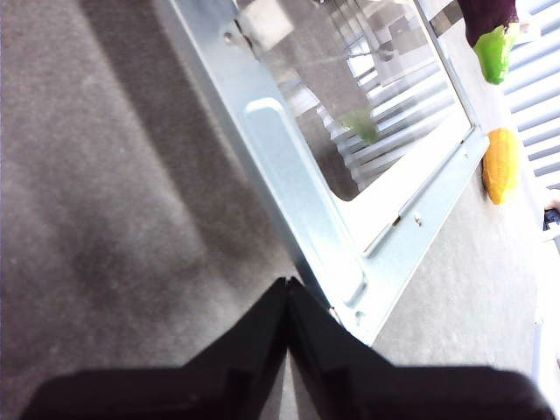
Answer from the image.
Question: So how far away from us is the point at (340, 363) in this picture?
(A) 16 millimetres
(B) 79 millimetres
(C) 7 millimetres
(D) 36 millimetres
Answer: B

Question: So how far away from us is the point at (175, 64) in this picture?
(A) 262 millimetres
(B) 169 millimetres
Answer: B

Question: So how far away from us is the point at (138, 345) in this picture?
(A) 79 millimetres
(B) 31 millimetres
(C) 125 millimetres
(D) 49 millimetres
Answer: C

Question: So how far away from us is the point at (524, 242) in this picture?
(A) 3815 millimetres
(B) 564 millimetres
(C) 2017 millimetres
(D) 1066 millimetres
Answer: B

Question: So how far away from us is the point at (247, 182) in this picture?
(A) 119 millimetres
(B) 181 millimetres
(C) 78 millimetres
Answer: B

